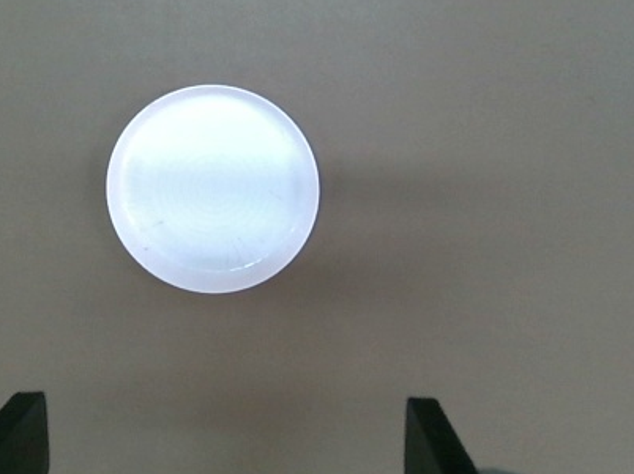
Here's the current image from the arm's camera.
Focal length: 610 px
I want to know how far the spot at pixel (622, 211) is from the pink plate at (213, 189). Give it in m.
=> About 0.378 m.
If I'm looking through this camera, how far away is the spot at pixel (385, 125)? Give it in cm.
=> About 54.5 cm.
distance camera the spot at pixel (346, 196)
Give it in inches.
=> About 22.0 in.
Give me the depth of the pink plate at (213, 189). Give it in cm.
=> About 54.2 cm.
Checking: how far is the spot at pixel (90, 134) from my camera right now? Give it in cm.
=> About 52.3 cm.
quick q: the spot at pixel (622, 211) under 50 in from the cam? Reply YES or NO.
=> YES.
